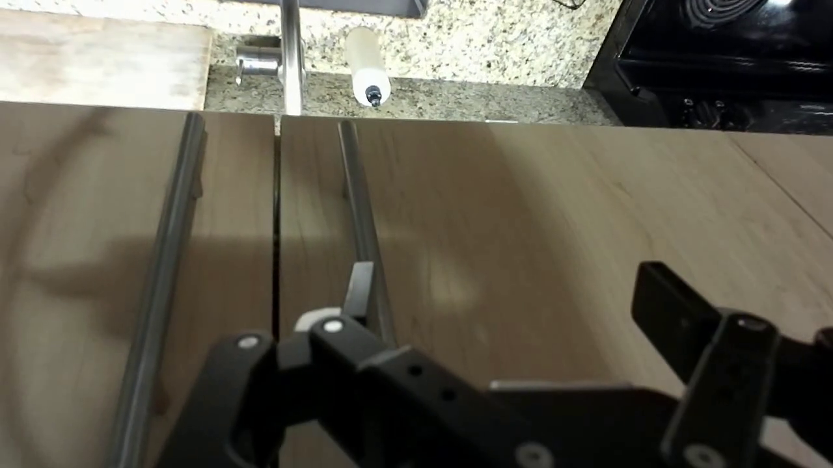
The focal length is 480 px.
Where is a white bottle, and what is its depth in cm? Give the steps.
Position in the image: (362, 54)
Edge pixels: (350, 71), (383, 63)
Apparent size = √((383 - 350)² + (71 - 63)²) = 34 px
Physical size ≈ 5.7 cm
Depth = focal length × physical size / apparent size = 480 × 5.7 / 34 = 80.5 cm
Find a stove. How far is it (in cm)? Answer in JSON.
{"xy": [710, 64], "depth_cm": 102.6}
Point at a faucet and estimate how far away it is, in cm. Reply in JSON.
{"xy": [261, 60], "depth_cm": 84.3}
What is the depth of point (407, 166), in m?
0.337
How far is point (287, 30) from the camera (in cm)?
58.3
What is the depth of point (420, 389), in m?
0.087
